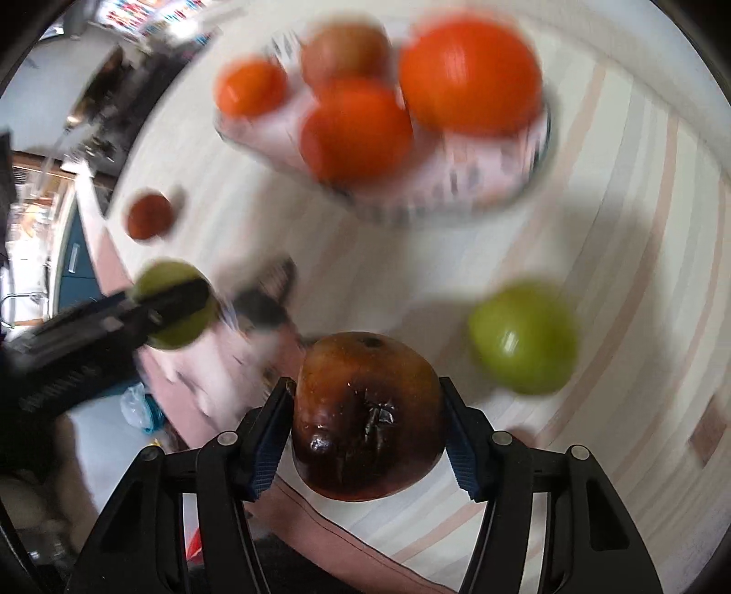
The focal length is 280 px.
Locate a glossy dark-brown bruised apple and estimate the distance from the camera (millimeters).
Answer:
(368, 416), 81 millimeters

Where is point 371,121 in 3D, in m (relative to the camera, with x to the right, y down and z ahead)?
(0.004, -0.091, 0.114)

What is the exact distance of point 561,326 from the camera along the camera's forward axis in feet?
0.32

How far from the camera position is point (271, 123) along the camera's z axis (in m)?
0.19

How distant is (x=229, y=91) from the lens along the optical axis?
0.15 m

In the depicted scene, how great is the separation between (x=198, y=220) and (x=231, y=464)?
239mm

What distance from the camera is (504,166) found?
12.9 centimetres

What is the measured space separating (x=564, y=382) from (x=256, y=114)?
0.28 meters

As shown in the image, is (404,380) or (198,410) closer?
(404,380)

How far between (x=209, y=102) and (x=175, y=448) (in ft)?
5.28

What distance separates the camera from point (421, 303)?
0.16 meters

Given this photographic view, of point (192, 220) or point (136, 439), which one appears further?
point (136, 439)

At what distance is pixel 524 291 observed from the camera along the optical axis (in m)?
0.11

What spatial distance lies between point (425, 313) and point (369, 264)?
4.6cm

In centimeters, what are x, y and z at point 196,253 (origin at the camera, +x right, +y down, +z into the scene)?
(-15.5, -5.3, 22.6)

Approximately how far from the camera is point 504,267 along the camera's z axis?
0.15 meters

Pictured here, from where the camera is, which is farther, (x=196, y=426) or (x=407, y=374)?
(x=196, y=426)

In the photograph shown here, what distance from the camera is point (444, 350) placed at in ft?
0.52
